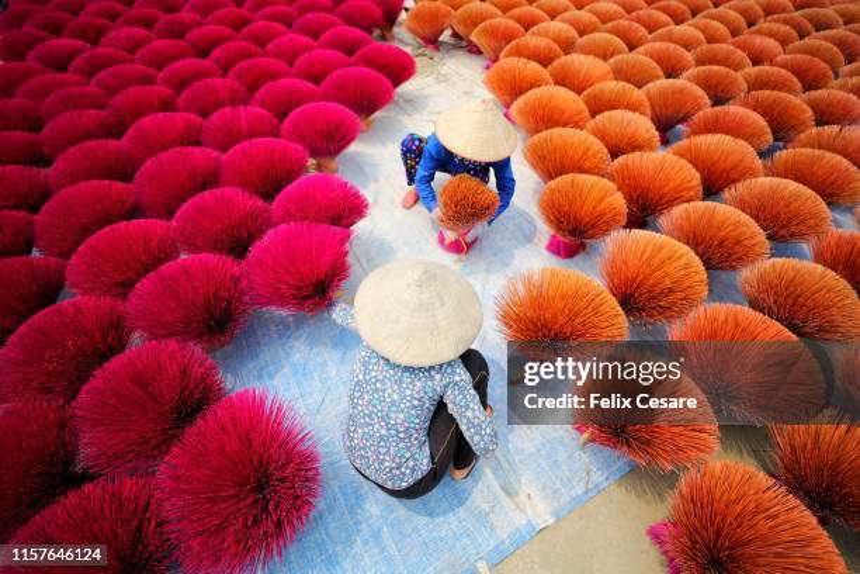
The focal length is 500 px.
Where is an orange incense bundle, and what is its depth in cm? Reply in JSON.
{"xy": [651, 425], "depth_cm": 173.6}
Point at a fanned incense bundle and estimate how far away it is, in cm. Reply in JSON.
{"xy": [558, 308], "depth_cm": 194.4}
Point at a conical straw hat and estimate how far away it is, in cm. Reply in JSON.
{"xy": [418, 313], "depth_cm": 145.7}
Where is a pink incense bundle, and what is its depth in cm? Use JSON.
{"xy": [144, 405], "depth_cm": 170.9}
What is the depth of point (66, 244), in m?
2.294
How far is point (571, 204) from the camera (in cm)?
236.6
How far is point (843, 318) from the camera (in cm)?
197.7
